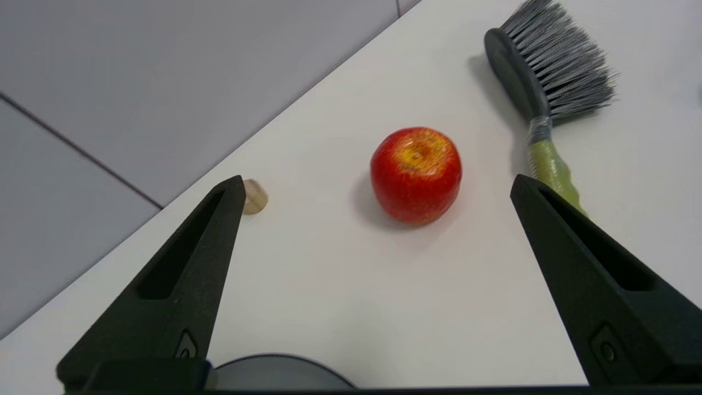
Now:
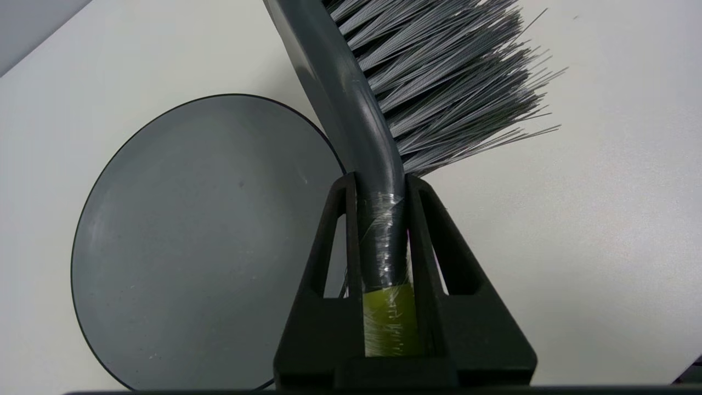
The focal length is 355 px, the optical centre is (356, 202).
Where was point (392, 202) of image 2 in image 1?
moved
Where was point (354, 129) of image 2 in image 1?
moved
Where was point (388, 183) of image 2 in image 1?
moved
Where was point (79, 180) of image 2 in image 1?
out of view
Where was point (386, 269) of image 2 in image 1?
moved
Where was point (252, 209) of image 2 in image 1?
out of view
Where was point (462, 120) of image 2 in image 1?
moved
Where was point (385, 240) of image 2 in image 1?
moved
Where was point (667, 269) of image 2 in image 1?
out of view
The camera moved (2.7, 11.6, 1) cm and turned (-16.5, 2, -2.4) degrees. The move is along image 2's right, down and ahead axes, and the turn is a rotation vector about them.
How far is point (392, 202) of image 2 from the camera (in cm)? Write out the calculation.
In image 1: it moved, so can't triangulate
Depth ≈ 11.5 cm
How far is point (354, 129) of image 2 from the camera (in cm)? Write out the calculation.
In image 1: it moved, so can't triangulate
Depth ≈ 11.8 cm
